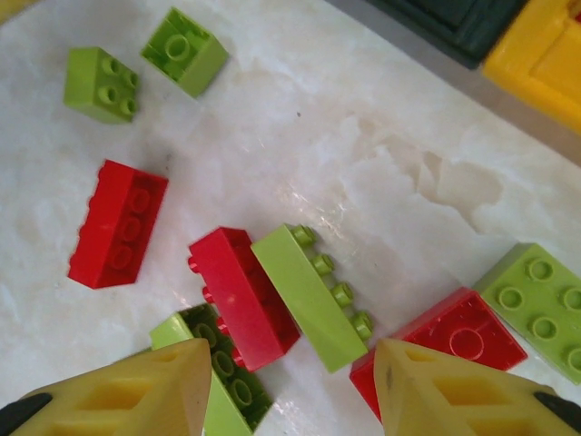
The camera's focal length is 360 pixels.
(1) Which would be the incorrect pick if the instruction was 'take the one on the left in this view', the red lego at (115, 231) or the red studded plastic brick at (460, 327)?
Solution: The red studded plastic brick.
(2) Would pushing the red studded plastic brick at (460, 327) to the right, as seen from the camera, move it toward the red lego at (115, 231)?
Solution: No.
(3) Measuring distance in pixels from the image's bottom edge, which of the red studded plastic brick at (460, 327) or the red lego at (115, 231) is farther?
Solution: The red lego.
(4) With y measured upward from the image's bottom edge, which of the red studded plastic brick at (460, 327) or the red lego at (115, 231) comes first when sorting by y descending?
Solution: The red lego.
